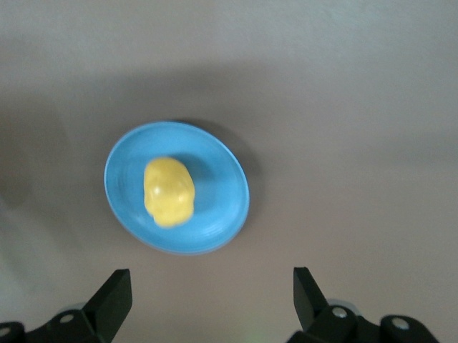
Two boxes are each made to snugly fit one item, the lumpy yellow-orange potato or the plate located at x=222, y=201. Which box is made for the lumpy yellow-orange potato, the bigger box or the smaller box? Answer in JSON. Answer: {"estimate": "the smaller box"}
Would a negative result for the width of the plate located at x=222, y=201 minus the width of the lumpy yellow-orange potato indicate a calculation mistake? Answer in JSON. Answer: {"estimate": "yes"}
